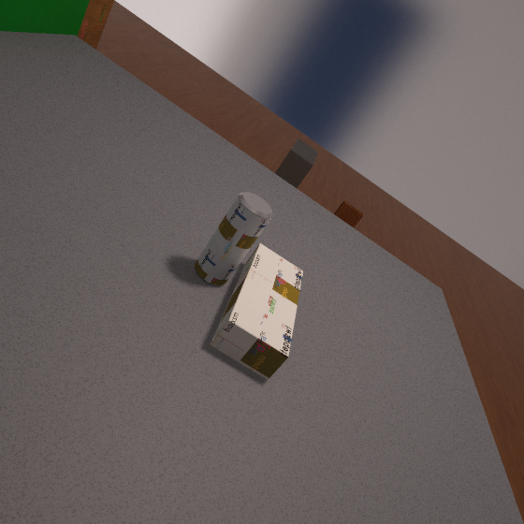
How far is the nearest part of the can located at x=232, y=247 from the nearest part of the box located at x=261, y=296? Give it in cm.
1.5 cm
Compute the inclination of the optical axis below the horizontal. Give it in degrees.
27 degrees
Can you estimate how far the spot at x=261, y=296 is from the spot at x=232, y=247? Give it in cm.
7.5 cm
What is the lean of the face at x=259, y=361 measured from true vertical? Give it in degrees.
0 degrees
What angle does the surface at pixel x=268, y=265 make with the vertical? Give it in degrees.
90 degrees
